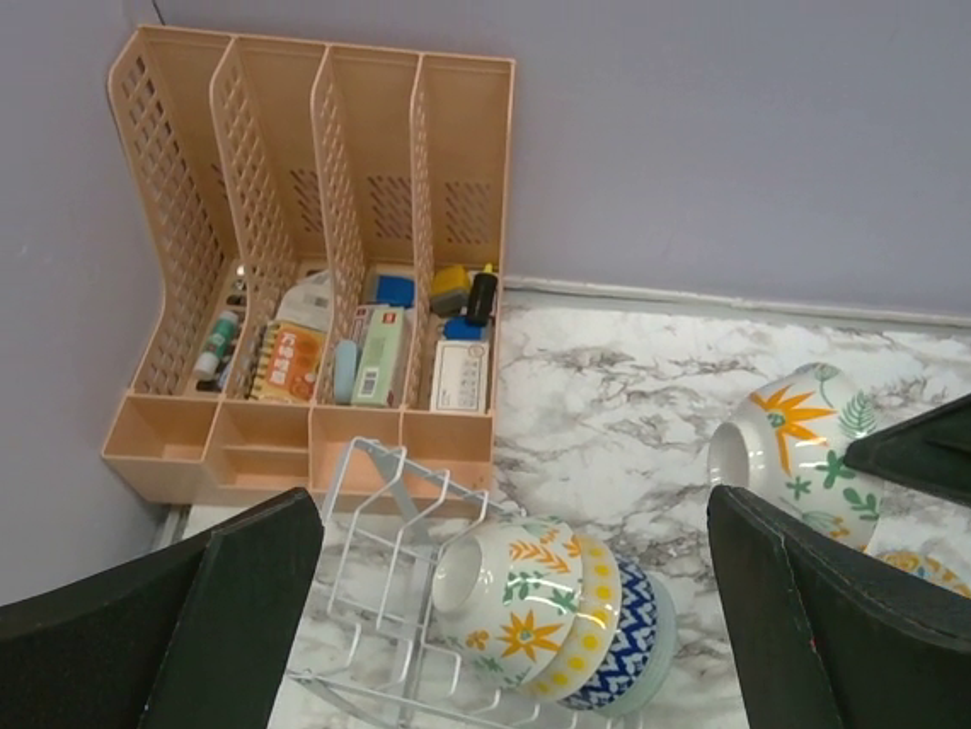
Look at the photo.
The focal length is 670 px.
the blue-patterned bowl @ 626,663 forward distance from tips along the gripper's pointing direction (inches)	3.1
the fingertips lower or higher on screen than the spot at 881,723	higher
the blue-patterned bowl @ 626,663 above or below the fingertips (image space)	below
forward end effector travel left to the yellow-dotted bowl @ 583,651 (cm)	7.5
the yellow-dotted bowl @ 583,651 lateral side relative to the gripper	right
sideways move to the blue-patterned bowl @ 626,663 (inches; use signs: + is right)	2.4
